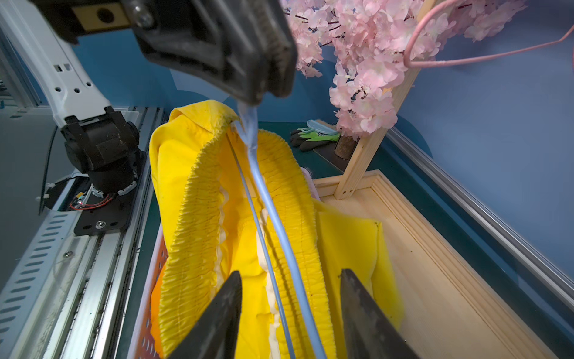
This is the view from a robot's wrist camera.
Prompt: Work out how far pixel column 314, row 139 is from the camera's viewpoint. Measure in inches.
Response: 27.1

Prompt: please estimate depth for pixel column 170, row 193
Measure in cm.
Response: 18.1

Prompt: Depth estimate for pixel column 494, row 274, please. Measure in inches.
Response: 18.0

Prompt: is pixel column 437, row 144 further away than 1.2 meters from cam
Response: No.

